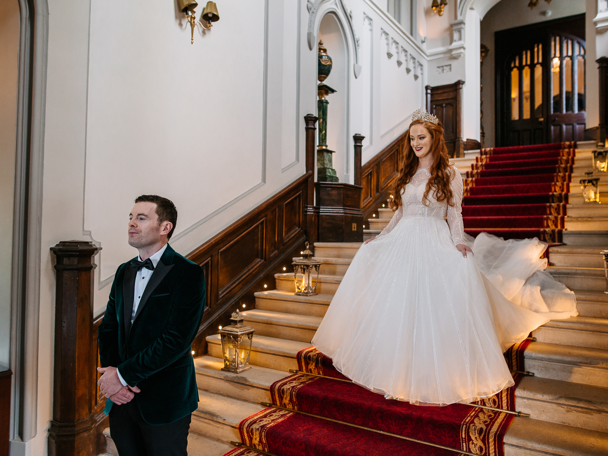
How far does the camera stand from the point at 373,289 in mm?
2602

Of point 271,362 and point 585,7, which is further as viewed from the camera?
point 585,7

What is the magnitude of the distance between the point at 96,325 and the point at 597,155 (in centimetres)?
582

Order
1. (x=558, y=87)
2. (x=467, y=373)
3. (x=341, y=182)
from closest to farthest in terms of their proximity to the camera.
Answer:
(x=467, y=373) → (x=341, y=182) → (x=558, y=87)

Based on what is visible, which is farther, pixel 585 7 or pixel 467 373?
pixel 585 7

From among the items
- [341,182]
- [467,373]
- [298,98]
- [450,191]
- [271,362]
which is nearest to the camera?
[467,373]

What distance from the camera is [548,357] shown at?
255cm

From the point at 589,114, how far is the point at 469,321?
7.31m

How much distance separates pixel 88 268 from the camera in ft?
9.00

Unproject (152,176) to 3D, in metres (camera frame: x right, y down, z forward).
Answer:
(-1.13, -0.39, 3.42)

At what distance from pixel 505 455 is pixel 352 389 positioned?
92 centimetres

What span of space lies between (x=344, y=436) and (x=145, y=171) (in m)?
2.27

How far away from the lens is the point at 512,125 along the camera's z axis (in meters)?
10.9

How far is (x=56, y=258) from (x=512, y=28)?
448 inches

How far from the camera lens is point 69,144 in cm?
282

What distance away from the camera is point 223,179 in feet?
13.2

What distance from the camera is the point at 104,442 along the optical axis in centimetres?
281

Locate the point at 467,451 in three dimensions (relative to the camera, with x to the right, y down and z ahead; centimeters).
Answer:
(79, 108, 216)

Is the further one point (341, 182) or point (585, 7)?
point (585, 7)

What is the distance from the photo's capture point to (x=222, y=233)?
3.81 metres

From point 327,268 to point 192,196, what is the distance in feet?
4.64

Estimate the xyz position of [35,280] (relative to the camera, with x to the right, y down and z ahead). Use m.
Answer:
(-1.56, 0.30, 2.67)

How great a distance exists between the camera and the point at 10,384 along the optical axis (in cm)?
265
